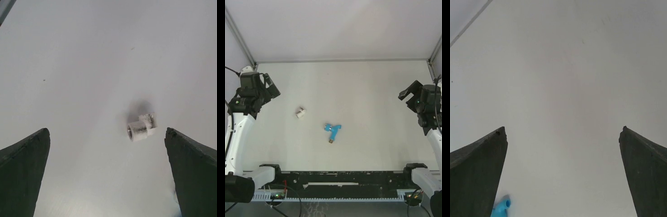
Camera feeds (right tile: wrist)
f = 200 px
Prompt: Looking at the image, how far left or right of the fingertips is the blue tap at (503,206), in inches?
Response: For the blue tap at (503,206): 5.4 in left.

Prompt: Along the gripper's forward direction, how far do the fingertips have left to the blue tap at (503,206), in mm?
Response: The blue tap at (503,206): 19 mm.

